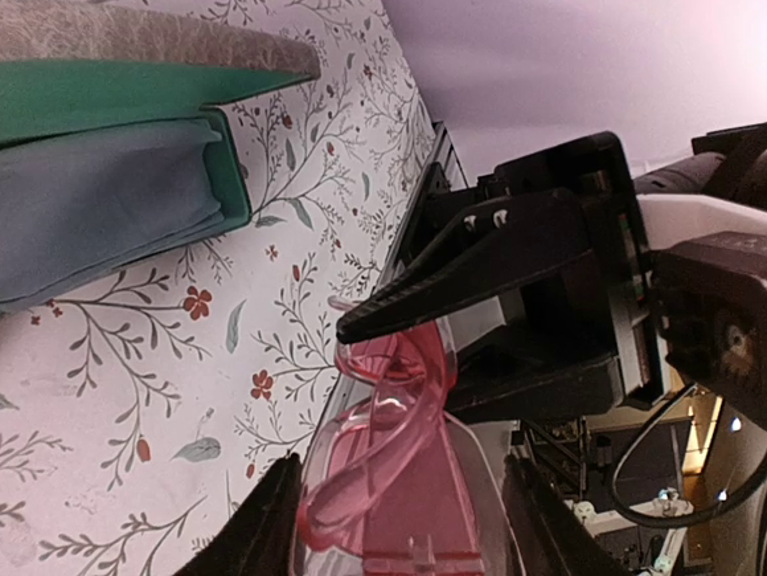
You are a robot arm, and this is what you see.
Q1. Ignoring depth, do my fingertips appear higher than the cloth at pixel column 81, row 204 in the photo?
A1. No.

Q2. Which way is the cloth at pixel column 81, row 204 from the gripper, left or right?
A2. Pretty sure it's left.

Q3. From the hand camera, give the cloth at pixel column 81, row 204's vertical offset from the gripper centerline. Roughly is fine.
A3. Estimate: 4 centimetres up.

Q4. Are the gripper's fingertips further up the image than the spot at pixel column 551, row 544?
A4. Yes.

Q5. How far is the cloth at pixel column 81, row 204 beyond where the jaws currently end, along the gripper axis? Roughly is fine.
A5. 8 centimetres forward.

